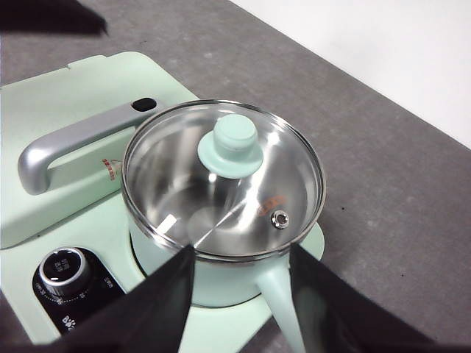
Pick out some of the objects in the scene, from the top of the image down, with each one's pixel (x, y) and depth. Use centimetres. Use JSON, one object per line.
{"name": "glass pot lid", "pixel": [220, 106], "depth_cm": 30.2}
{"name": "mint green breakfast machine", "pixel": [81, 210], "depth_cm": 31.3}
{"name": "mint green pot", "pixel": [215, 284], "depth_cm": 23.9}

